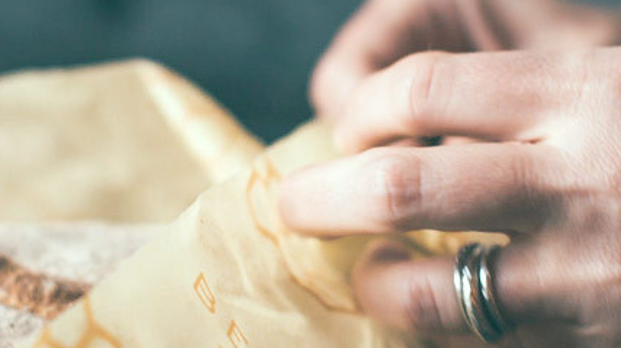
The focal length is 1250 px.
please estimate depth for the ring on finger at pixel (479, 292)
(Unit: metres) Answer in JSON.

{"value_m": 0.256}

